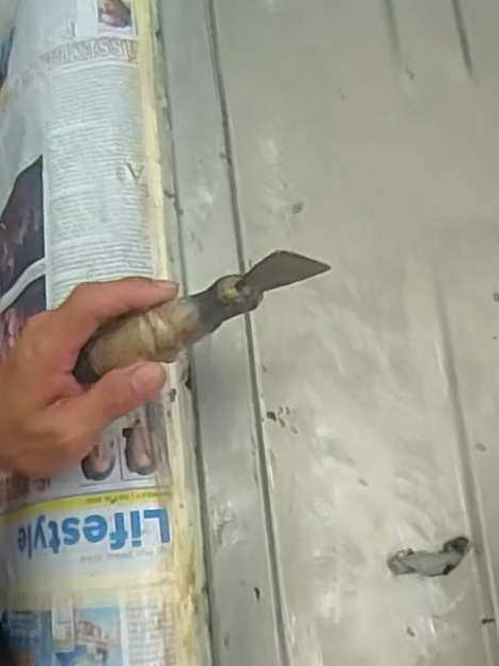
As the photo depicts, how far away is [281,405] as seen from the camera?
1.349 ft

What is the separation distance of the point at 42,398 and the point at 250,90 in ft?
0.824

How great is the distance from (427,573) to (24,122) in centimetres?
39.6

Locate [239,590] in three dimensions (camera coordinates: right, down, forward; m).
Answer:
(-0.006, 0.143, 0.382)

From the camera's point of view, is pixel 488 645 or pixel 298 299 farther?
pixel 298 299

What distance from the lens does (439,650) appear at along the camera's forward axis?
0.370 metres

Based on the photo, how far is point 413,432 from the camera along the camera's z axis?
0.401 meters

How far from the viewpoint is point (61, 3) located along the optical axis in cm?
51.4

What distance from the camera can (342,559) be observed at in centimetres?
38.5

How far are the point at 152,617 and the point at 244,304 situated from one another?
181 millimetres

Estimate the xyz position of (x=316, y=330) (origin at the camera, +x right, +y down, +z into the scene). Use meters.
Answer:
(0.038, 0.000, 0.421)

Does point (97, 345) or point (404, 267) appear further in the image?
point (404, 267)

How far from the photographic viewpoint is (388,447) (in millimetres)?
400

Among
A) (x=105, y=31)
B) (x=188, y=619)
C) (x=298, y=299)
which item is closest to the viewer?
(x=188, y=619)

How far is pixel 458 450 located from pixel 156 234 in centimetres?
22.5

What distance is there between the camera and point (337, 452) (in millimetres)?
401

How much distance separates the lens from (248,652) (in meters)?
0.374

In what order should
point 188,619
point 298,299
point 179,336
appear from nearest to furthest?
point 179,336
point 188,619
point 298,299

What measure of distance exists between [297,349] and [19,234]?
0.709 feet

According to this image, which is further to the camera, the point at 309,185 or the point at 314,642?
the point at 309,185

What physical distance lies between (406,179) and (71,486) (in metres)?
0.275

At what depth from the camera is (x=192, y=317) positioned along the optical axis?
336mm

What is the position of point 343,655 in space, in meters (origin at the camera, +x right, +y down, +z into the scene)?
(0.050, 0.175, 0.372)
